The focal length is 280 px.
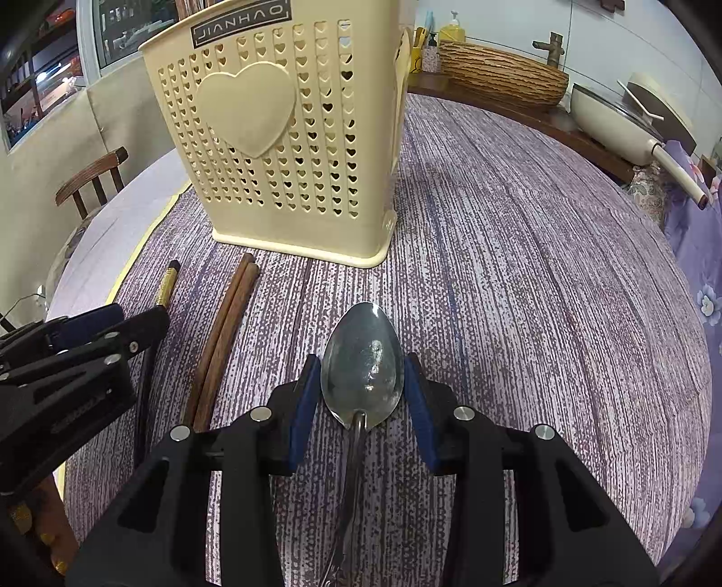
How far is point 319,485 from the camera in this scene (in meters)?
0.094

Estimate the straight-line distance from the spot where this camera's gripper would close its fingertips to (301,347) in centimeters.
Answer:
3.2

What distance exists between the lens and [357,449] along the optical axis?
0.100 meters

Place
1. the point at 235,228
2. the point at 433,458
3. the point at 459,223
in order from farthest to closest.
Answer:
the point at 459,223, the point at 235,228, the point at 433,458

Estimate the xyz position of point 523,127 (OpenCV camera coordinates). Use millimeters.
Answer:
(294, -299, 377)

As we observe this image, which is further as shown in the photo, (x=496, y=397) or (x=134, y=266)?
(x=134, y=266)

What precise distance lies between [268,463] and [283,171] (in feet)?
0.414

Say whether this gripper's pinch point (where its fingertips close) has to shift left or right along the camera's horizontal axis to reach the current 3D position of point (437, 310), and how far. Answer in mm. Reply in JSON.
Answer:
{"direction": "right", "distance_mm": 40}

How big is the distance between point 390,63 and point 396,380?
0.419 feet

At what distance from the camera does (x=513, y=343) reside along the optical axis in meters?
0.132

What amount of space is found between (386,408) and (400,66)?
0.146m

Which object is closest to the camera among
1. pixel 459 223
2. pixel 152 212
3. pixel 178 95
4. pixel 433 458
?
pixel 433 458

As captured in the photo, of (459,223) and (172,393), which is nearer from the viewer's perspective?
(172,393)

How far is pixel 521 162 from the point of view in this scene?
272mm

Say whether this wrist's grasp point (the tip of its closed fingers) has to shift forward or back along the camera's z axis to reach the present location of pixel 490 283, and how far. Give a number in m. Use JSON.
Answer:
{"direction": "forward", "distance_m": 0.028}

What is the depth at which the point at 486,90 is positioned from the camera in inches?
19.42

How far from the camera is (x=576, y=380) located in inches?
4.52

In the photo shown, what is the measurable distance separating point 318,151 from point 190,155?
3.37 inches

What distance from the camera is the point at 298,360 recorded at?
130 mm

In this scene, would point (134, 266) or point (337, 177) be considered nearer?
point (337, 177)

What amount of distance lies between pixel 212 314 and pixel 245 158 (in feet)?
0.294

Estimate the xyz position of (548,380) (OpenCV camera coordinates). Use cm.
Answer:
(9.9, 4.7, 11.7)

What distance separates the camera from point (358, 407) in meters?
0.108

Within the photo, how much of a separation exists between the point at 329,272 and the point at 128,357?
4.77 inches

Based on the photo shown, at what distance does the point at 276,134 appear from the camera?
0.350ft

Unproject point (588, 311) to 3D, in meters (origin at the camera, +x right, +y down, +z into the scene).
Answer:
(0.154, 0.014, 0.142)

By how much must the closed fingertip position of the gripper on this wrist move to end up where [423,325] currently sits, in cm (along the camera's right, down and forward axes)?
(3.1, -1.9, 1.2)
